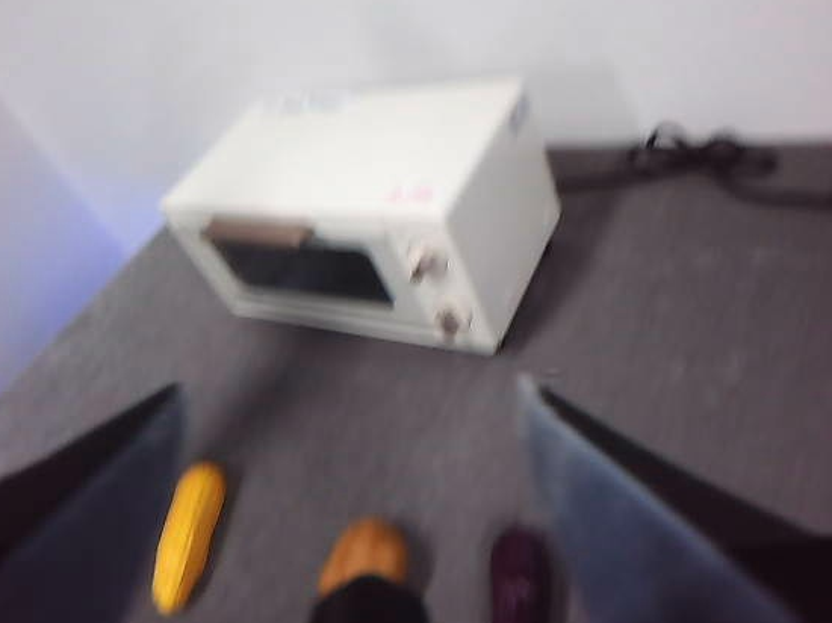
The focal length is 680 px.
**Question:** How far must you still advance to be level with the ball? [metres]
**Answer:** 0.29

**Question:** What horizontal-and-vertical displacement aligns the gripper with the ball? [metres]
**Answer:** 0.00 to the right / 0.32 down

